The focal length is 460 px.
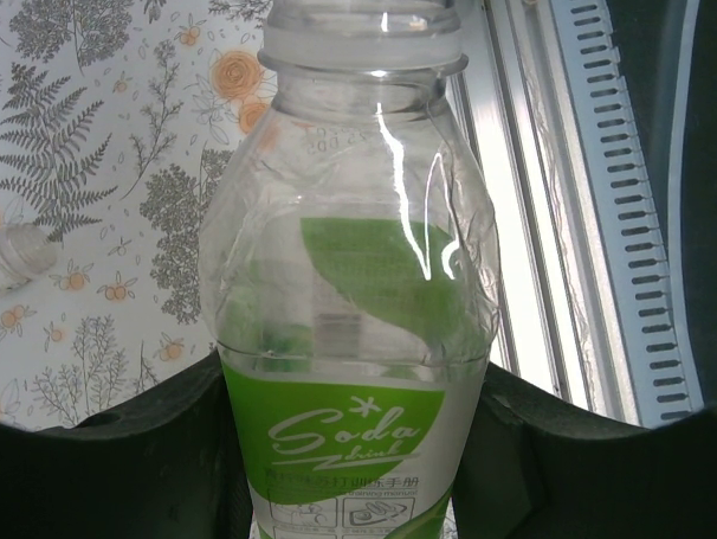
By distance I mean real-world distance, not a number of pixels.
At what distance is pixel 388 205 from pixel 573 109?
0.310 metres

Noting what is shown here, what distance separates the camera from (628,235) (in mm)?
316

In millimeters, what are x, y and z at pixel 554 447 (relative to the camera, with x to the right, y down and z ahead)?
(26, 24, 62)

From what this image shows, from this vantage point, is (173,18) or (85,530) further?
(173,18)

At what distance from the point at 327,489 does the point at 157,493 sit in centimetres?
3.9

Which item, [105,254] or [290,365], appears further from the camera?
[105,254]

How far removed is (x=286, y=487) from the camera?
0.311 feet

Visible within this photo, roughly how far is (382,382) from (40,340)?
1.173 feet

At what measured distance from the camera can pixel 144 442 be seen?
60 millimetres

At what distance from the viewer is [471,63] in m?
0.341

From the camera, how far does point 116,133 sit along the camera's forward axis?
35.6cm

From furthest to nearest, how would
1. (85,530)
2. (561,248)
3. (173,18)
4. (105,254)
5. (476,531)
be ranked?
(173,18), (105,254), (561,248), (476,531), (85,530)

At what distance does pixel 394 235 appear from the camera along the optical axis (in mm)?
78

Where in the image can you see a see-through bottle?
[351,263]

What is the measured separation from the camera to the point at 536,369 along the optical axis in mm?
309

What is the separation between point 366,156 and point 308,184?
11 millimetres

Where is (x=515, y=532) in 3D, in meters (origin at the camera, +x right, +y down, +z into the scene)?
(0.026, 0.044, 0.077)

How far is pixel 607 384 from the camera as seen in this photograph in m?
0.304
